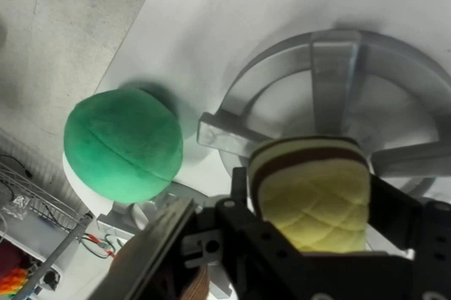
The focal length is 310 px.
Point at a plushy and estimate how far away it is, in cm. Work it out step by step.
Location: (318, 199)
Opposite edges: (249, 194), (370, 194)
Apparent size = 370 - 249 = 121 px
Real size ≈ 5.2 cm
Depth = focal length · real size / apparent size = 310 · 5.2 / 121 = 13.3 cm
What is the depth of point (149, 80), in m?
0.19
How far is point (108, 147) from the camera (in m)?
0.16
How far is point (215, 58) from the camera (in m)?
0.17
